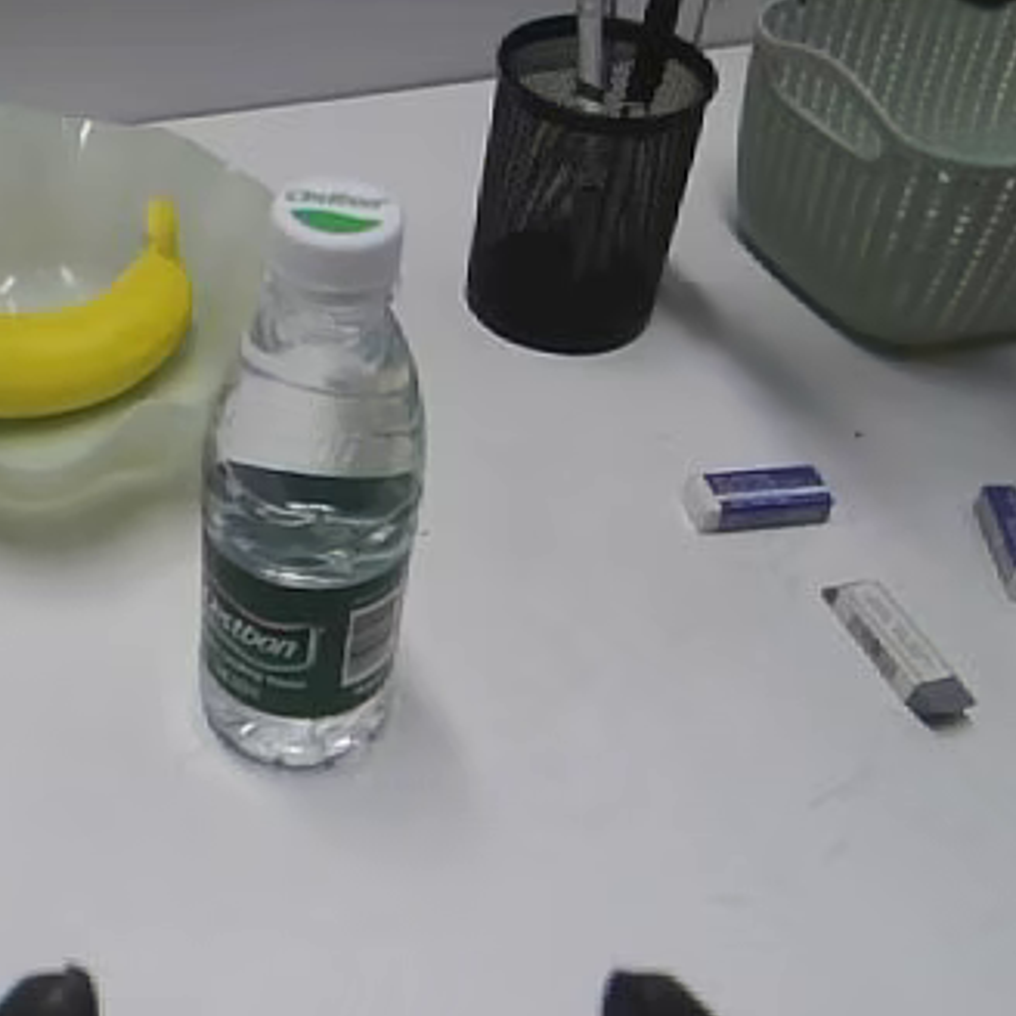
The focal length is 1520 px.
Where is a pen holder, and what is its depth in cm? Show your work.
Position in the image: (580, 171)
Endpoints: (485, 170), (679, 198)
Size in pixels = sqrt((679 - 485)**2 + (198 - 170)**2) = 196 px
Physical size ~ 7.3 cm
Distance from the camera = focal length * physical size / size in pixels = 1520 * 7.3 / 196 = 56.6 cm
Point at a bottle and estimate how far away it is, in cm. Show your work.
Position in the image: (314, 450)
Endpoints: (205, 470), (419, 477)
Size in pixels = sqrt((419 - 205)**2 + (477 - 470)**2) = 214 px
Physical size ~ 5.4 cm
Distance from the camera = focal length * physical size / size in pixels = 1520 * 5.4 / 214 = 38.4 cm
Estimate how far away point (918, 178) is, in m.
0.56
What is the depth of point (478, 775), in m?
0.46
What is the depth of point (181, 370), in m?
0.58
